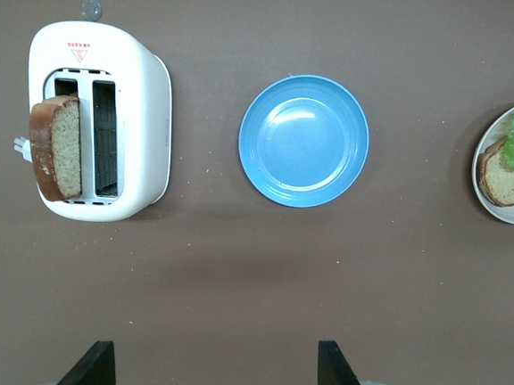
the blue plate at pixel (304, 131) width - 20 cm.
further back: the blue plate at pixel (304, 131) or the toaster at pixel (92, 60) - The blue plate.
